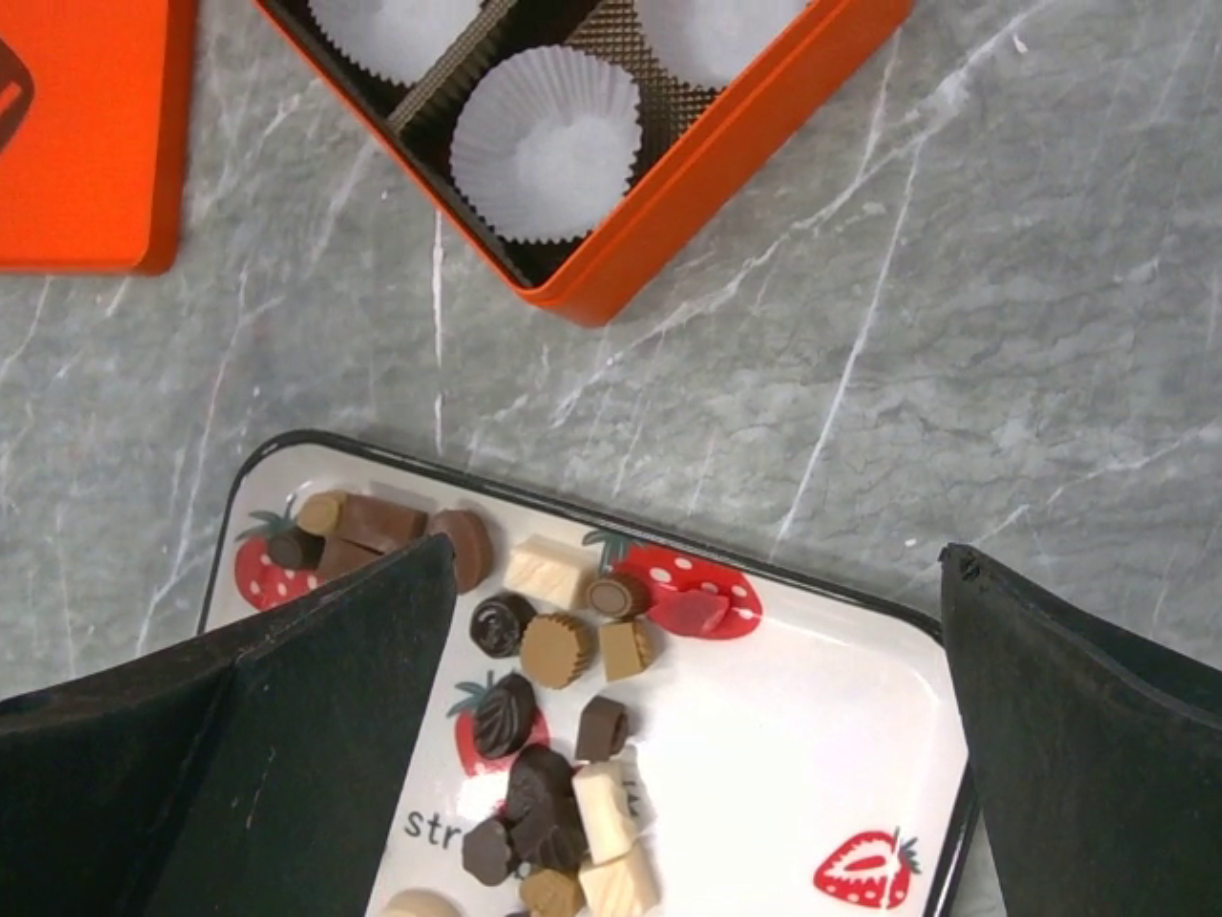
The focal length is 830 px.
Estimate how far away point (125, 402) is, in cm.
42.3
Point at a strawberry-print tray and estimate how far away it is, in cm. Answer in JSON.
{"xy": [793, 759], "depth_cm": 33.7}
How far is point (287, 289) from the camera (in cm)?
40.3
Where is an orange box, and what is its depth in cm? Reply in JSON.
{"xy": [758, 109], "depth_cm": 31.0}
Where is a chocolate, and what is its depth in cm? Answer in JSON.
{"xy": [501, 619], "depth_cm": 35.7}
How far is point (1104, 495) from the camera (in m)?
0.32
